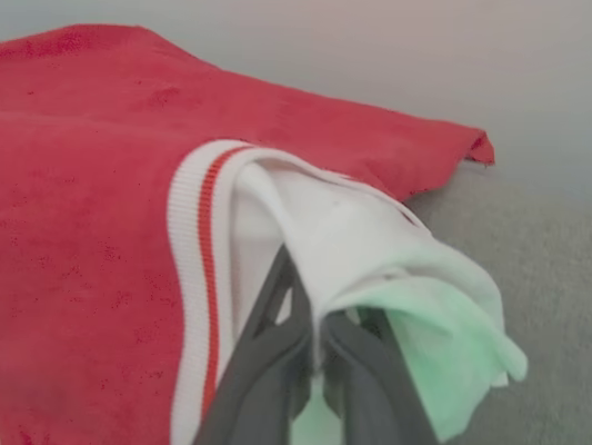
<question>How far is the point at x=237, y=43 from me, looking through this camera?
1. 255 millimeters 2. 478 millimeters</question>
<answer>2.</answer>
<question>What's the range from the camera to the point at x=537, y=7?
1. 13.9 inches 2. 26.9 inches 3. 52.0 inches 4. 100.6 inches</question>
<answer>1.</answer>
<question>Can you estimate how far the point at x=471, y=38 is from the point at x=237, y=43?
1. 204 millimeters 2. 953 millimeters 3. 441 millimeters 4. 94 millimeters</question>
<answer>1.</answer>
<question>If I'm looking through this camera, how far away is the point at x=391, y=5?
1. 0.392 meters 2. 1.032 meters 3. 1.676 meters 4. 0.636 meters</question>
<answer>1.</answer>
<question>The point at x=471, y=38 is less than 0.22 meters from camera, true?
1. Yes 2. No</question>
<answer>2.</answer>
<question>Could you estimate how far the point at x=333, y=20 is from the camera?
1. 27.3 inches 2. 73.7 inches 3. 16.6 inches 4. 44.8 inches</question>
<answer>3.</answer>
